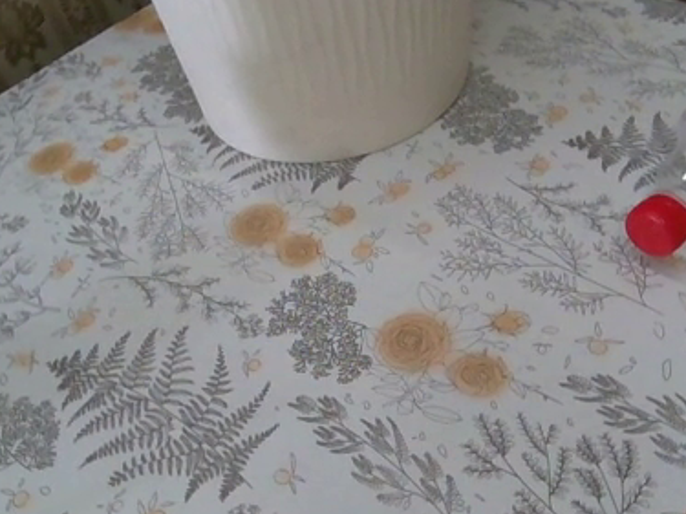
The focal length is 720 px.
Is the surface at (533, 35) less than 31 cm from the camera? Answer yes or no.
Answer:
No.
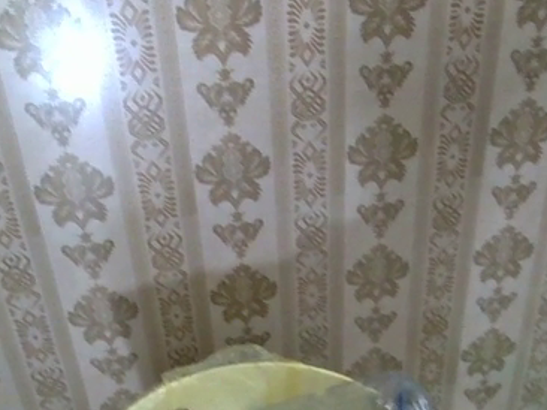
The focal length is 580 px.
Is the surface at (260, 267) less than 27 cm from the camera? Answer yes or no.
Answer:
No.
